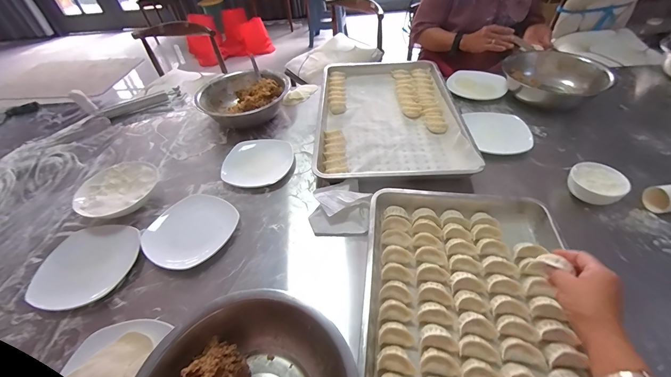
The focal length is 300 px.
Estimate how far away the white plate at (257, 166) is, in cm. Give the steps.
Edges: (222, 163), (293, 163)
Physical size ≈ 18.6 cm
Size in the image = 293 - 222 = 71 px
Distance from the camera = focal length × physical size / size in the image = 300 × 18.6 / 71 = 78.6 cm
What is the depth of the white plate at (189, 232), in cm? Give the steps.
Edges: (152, 262), (227, 201)
Physical size ≈ 20.8 cm
Size in the image = √((227 - 152)² + (262 - 201)²) = 97 px
Distance from the camera = focal length × physical size / size in the image = 300 × 20.8 / 97 = 64.3 cm
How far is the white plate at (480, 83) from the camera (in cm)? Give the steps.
Edges: (446, 82), (507, 89)
Physical size ≈ 20.0 cm
Size in the image = √((507 - 446)² + (89 - 82)²) = 61 px
Distance from the camera = focal length × physical size / size in the image = 300 × 20.0 / 61 = 98.4 cm
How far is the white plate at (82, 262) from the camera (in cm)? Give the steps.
Edges: (125, 225), (45, 310)
Physical size ≈ 23.2 cm
Size in the image = √((125 - 45)² + (310 - 225)²) = 117 px
Distance from the camera = focal length × physical size / size in the image = 300 × 23.2 / 117 = 59.5 cm
